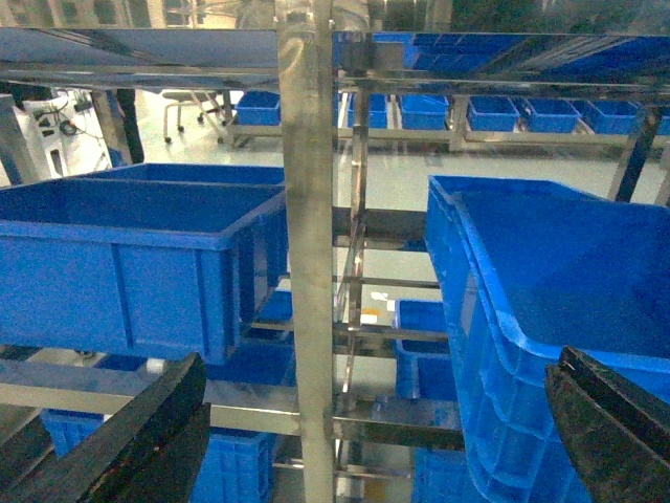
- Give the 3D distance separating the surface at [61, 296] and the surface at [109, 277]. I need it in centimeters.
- 7.7 cm
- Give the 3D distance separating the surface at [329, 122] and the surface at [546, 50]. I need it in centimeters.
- 22.0 cm
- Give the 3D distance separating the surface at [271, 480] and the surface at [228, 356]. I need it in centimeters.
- 38.9 cm
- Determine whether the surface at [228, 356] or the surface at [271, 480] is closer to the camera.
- the surface at [228, 356]
